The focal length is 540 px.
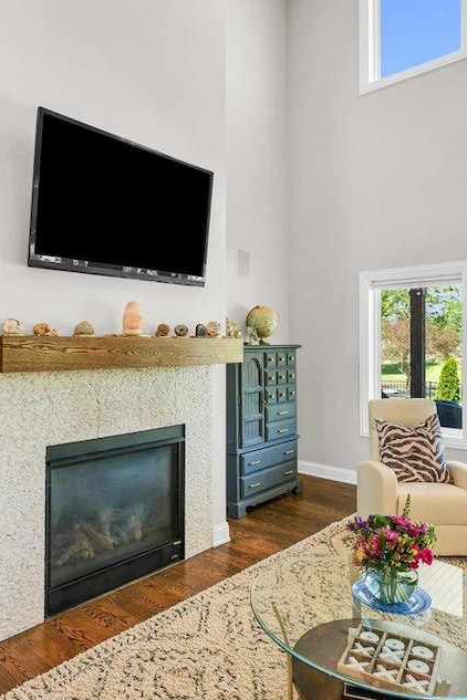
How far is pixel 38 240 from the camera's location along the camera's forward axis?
2520 millimetres

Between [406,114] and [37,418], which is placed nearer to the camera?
[37,418]

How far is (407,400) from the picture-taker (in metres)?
4.06

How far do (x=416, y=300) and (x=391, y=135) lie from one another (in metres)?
1.56

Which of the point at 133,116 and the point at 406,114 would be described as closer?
the point at 133,116

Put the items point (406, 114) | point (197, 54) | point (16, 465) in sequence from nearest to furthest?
point (16, 465) < point (197, 54) < point (406, 114)

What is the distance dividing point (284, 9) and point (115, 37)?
3636 millimetres

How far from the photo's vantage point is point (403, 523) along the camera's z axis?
81.7 inches

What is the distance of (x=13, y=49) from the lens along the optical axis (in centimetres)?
249

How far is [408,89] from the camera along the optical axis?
4.97m

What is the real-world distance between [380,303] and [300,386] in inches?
46.8

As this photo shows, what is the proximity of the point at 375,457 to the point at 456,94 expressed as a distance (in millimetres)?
3184

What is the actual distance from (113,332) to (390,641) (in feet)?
6.49

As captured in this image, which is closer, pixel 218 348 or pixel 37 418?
pixel 37 418

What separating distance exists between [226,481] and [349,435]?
1650mm

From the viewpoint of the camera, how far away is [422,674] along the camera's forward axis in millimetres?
1681

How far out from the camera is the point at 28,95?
256cm

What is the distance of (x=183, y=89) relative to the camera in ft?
11.2

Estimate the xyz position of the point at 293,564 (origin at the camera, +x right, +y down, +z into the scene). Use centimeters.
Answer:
(25, 89, 229)

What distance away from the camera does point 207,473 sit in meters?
3.63

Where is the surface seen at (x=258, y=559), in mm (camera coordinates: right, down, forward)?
(152, 1325, 3484)

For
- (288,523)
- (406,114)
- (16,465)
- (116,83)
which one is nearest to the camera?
(16,465)

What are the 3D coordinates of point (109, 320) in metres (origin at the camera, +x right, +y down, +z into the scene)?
(-0.69, -0.17, 2.98)
